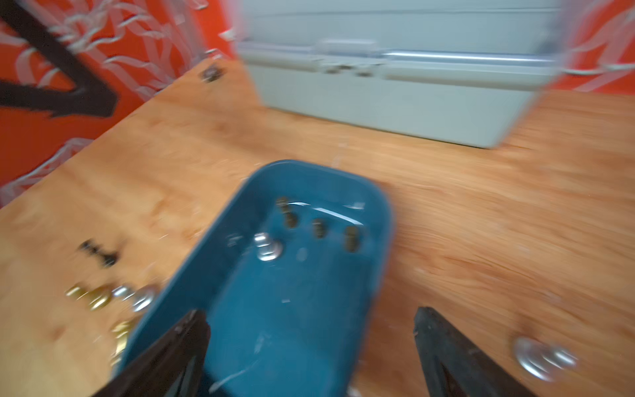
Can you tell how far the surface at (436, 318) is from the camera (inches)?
3.4
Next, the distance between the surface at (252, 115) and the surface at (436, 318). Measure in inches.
17.8
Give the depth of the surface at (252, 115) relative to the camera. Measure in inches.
18.0
